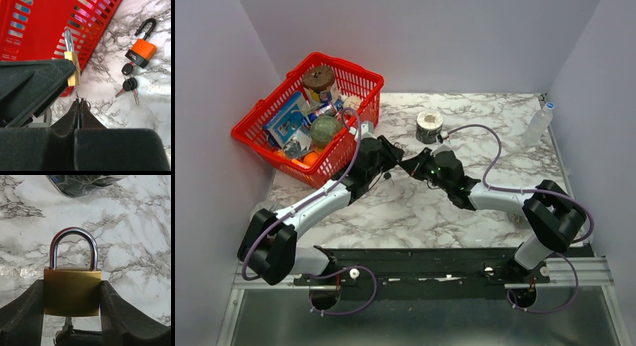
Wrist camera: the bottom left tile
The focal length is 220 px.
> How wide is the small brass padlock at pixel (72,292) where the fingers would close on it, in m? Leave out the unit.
0.036
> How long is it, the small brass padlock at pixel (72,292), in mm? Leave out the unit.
57
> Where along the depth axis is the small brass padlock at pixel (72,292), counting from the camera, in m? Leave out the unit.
0.141
